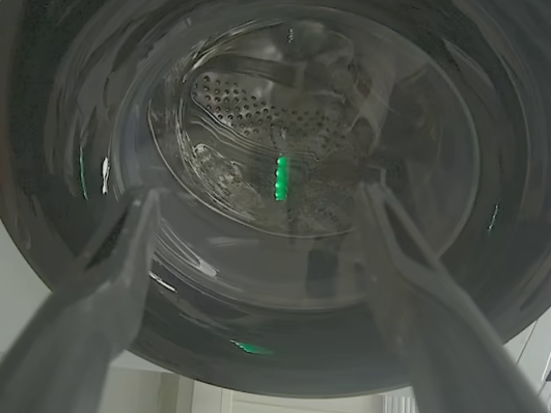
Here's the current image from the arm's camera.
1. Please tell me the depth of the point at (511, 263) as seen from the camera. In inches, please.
16.9 inches
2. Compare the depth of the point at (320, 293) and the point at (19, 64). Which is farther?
The point at (320, 293)
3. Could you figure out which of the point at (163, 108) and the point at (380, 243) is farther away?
The point at (163, 108)
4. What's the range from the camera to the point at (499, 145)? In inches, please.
15.2 inches
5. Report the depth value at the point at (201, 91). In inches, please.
18.1 inches
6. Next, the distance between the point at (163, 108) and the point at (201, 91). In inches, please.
1.5 inches
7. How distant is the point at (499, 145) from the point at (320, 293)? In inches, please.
9.1 inches
